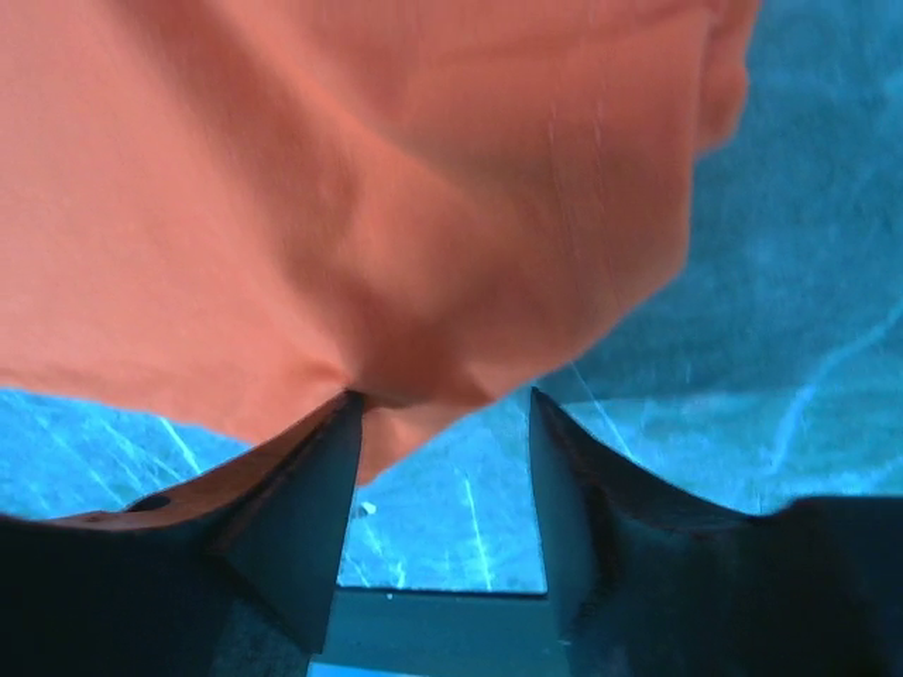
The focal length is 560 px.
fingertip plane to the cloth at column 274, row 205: 2cm
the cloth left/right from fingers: 4cm left
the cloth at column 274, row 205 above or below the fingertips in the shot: above
